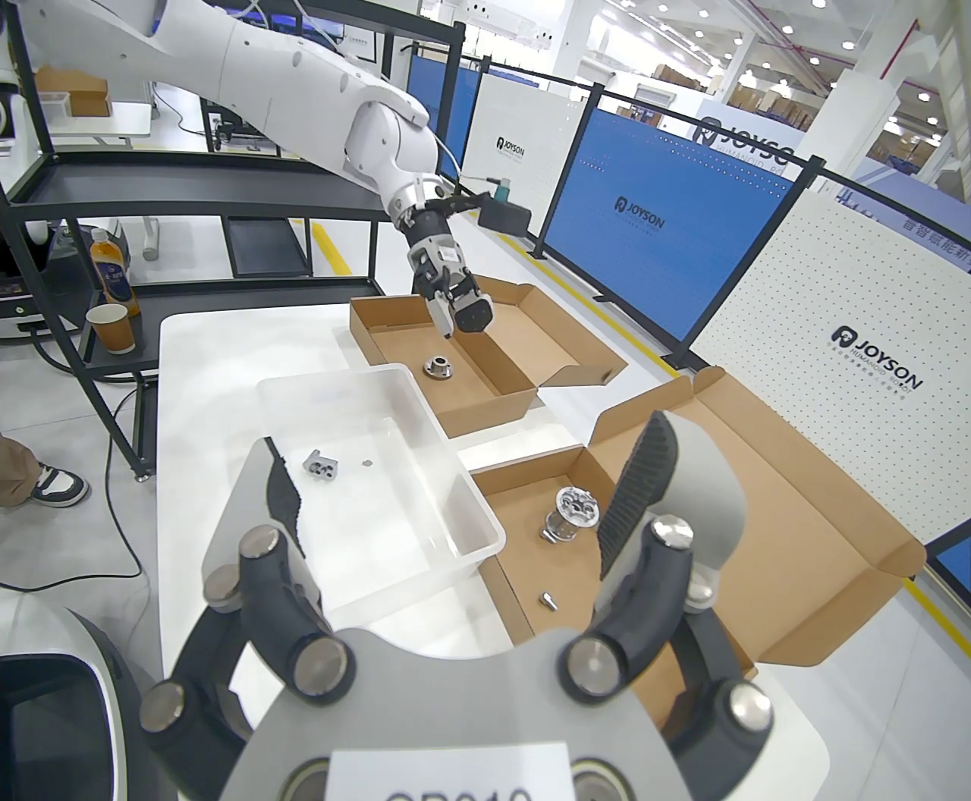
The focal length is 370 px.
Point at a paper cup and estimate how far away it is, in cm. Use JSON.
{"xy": [107, 326], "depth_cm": 74.1}
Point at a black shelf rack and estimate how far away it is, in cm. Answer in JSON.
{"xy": [191, 174], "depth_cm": 72.7}
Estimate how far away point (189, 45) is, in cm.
31.1
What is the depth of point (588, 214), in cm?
233.6
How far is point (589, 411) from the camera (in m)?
1.545
